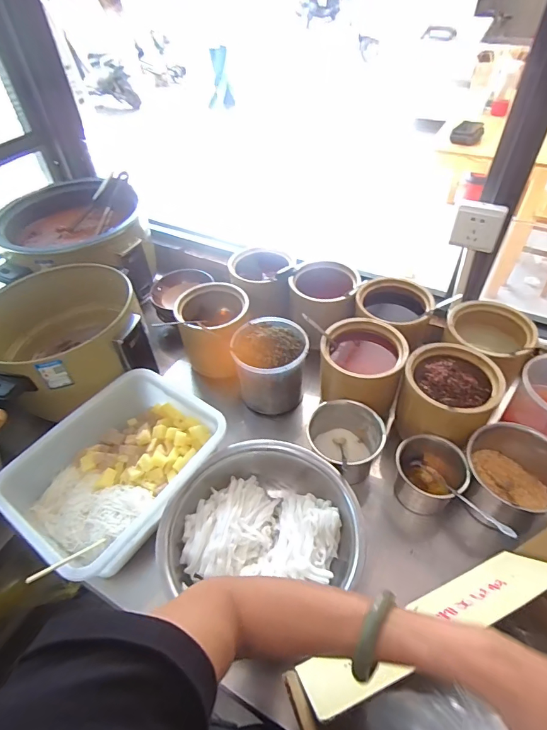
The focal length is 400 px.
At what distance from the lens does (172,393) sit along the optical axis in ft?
2.596

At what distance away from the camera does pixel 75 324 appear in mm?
1017

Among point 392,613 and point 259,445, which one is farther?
point 259,445

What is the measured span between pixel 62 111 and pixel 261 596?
1.501 meters

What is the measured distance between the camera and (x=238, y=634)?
321 millimetres

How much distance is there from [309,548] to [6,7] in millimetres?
1456

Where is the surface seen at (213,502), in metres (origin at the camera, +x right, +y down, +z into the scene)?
(-0.103, 0.236, 0.694)

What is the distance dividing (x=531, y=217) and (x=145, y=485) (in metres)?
2.556

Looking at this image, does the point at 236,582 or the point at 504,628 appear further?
the point at 504,628

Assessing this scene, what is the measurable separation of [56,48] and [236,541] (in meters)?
1.482

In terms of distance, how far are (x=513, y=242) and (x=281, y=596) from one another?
2.712 metres

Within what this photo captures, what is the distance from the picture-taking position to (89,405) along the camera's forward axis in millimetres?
784

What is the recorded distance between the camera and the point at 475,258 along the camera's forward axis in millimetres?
857

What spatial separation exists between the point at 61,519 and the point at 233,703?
39.1 centimetres

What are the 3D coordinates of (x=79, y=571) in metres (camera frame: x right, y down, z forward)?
(-0.270, 0.287, 0.563)

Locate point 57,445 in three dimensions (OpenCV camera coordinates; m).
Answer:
(-0.396, 0.147, 0.742)

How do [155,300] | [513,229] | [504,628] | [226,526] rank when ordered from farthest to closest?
1. [513,229]
2. [155,300]
3. [226,526]
4. [504,628]

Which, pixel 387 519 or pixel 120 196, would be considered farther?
pixel 120 196

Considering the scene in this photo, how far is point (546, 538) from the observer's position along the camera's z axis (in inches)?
18.99

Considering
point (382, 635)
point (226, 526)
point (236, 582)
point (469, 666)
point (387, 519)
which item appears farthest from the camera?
point (387, 519)

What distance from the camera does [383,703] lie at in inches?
14.45

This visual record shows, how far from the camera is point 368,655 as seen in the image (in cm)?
29.4

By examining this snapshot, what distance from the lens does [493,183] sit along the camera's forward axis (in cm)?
76.6
